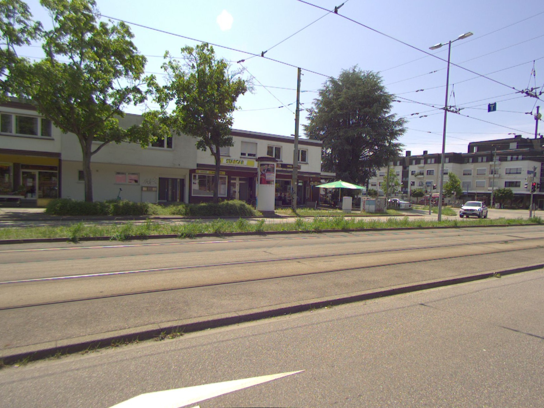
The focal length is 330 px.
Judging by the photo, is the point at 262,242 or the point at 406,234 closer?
the point at 262,242

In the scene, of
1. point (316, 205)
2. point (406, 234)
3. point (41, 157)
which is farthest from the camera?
point (316, 205)

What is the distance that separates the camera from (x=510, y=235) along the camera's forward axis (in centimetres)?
1479

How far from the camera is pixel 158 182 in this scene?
29550mm

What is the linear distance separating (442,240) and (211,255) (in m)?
8.80

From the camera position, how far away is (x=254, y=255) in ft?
26.3

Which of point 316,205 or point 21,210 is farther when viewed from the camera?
point 316,205

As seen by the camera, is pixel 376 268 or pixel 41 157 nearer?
pixel 376 268

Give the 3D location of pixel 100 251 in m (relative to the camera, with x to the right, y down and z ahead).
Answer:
(-4.07, 1.08, 7.79)

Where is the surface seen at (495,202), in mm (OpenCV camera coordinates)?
(46540, -379, 71349)

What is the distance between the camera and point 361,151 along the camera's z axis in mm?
47254

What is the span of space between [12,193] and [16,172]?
4819mm

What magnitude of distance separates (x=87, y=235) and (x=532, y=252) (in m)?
13.0

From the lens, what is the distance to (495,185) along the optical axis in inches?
2857

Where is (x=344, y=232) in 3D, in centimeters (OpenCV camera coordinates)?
(289, 110, 1348)

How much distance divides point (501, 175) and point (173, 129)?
76648 millimetres

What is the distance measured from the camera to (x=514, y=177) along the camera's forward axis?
7446 centimetres

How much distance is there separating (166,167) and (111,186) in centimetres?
478

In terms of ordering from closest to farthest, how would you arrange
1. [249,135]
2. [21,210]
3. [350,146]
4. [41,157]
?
[21,210]
[41,157]
[249,135]
[350,146]

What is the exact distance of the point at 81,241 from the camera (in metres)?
8.93

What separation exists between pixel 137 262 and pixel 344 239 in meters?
7.18

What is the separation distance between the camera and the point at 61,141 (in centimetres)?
2334

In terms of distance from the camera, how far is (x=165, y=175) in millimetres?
29799
